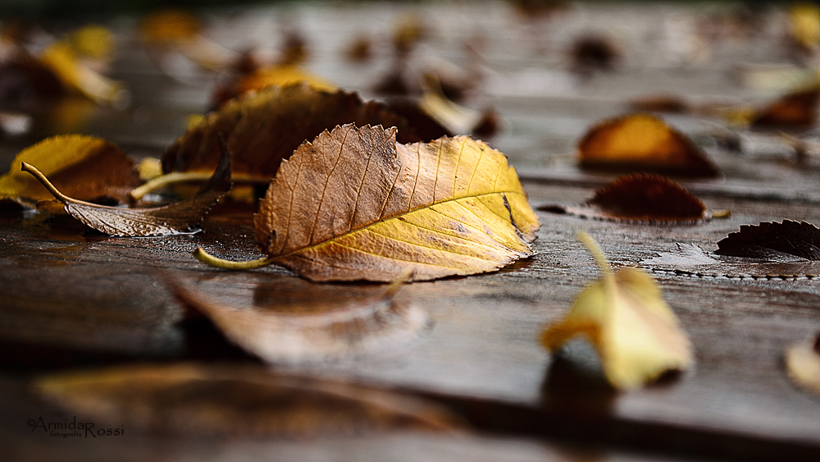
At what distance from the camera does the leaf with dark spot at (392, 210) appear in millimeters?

238mm

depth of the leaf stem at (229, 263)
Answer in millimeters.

232mm

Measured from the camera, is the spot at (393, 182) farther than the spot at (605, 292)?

yes

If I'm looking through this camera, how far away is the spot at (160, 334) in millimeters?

202mm

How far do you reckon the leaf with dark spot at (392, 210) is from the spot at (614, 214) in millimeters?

76mm

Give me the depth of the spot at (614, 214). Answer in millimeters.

290mm

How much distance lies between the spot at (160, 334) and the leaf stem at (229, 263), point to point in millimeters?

33mm

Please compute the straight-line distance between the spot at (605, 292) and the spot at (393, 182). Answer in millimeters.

62mm

